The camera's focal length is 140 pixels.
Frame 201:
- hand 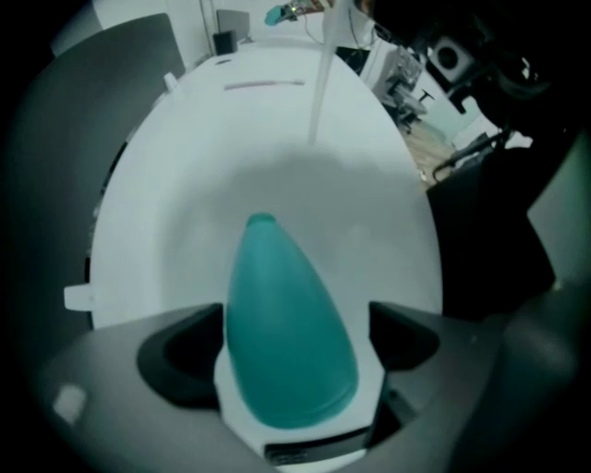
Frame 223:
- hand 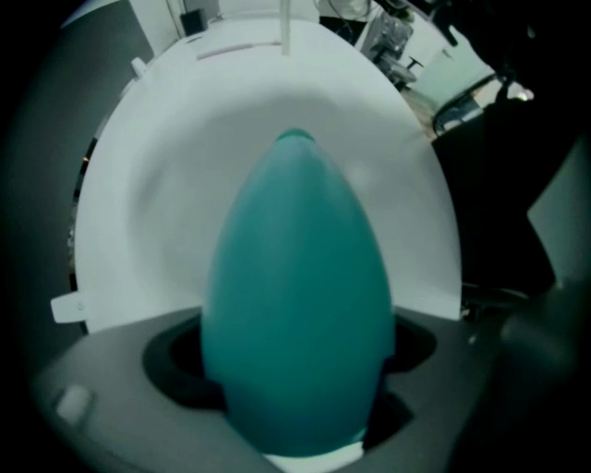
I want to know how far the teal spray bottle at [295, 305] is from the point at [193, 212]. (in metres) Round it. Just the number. 0.12
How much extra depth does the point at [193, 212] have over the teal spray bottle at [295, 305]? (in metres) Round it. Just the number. 0.06
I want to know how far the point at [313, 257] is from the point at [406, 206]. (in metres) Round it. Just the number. 0.15
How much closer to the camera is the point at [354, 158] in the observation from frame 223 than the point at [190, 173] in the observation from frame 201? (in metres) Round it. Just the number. 0.02
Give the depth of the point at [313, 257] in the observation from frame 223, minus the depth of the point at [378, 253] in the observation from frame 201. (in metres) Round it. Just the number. -0.10
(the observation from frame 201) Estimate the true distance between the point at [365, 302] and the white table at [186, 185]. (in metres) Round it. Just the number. 0.25
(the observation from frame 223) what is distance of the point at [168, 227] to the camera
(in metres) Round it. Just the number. 0.10
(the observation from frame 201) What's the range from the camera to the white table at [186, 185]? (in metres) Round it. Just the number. 0.14
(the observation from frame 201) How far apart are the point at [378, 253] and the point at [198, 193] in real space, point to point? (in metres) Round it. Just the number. 0.22
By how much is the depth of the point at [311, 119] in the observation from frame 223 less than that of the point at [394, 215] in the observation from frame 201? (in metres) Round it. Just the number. 0.05
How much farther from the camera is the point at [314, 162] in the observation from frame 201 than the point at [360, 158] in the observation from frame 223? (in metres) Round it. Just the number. 0.04
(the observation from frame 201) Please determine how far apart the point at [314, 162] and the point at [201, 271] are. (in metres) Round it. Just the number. 0.18
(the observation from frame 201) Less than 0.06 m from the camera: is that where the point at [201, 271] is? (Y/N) N
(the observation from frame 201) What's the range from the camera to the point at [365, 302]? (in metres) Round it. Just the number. 0.13
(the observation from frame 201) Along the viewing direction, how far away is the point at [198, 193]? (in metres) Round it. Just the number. 0.14
